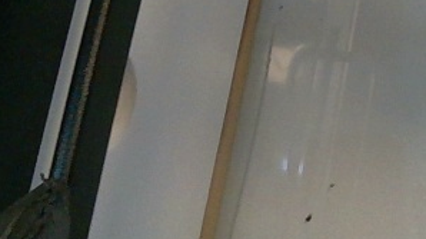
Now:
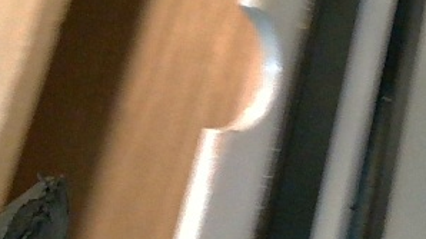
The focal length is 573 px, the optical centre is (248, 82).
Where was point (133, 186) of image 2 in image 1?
hidden
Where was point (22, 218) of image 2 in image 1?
on the gripper
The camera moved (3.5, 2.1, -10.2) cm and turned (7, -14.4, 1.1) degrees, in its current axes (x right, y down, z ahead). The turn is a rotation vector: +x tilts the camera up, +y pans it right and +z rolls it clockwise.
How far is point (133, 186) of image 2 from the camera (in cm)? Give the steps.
Same point in image 1: hidden, so can't triangulate
Depth by eye ≈ 28.9 cm
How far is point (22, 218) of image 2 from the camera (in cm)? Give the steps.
Same point in image 1: it moves with the camera, so can't triangulate
Depth by eye ≈ 8.5 cm
